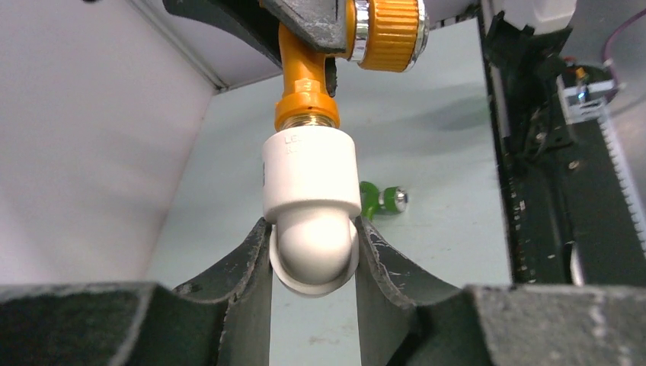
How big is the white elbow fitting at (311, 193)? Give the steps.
True size ≈ 6.0 cm
Edge pixels: (311, 126), (313, 296)
Size in the image = √((313 − 311)² + (296 − 126)²) = 170 px
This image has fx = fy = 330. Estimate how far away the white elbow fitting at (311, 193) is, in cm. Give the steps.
Distance = focal length × true size / size in the image = 330 × 6.0 / 170 = 11.6 cm
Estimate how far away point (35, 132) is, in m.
0.577
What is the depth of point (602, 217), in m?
0.387
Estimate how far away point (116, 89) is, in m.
0.717
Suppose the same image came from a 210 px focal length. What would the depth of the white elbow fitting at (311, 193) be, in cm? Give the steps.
Distance = focal length × true size / size in the image = 210 × 6.0 / 170 = 7.4 cm
